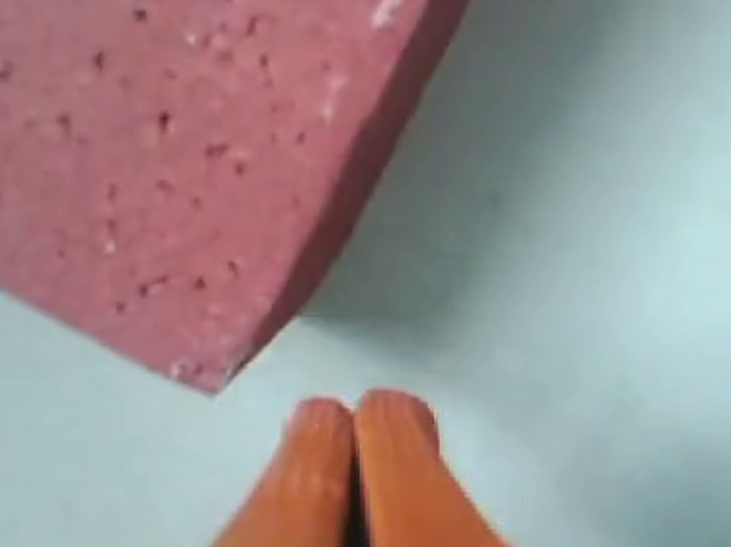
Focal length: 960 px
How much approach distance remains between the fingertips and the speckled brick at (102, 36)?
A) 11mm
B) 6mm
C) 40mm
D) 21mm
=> D
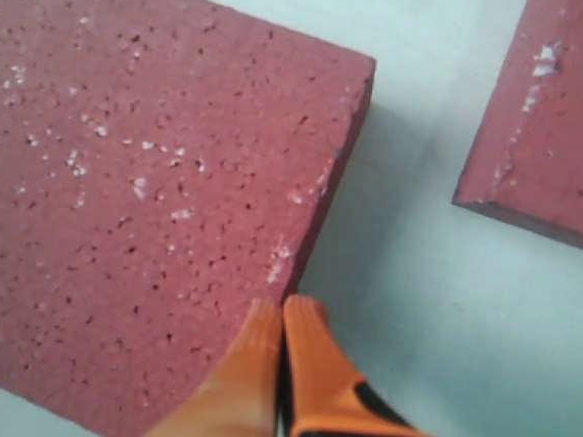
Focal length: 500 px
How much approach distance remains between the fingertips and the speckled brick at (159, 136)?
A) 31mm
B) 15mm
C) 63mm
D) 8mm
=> A
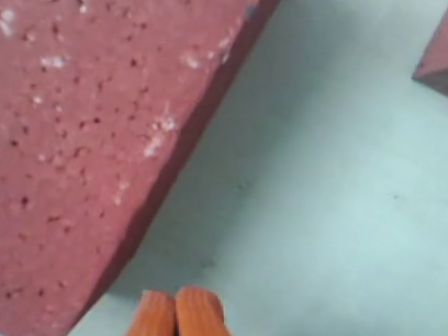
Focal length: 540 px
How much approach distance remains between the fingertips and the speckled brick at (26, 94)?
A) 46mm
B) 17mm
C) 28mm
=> B
